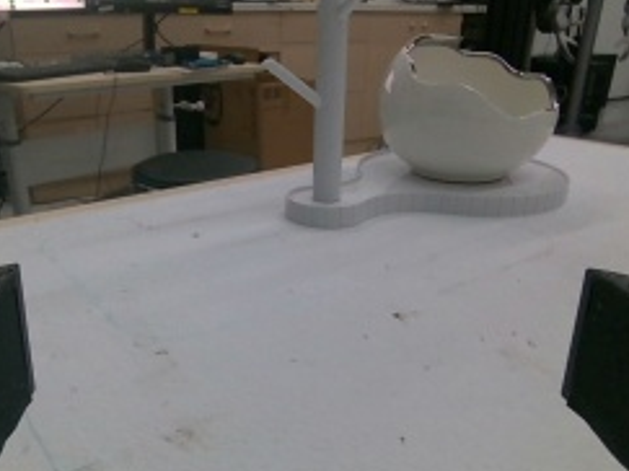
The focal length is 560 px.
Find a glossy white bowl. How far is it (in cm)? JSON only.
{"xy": [467, 109], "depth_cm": 39.7}
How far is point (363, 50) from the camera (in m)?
2.988
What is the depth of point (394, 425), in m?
0.203
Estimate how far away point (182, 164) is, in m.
1.382
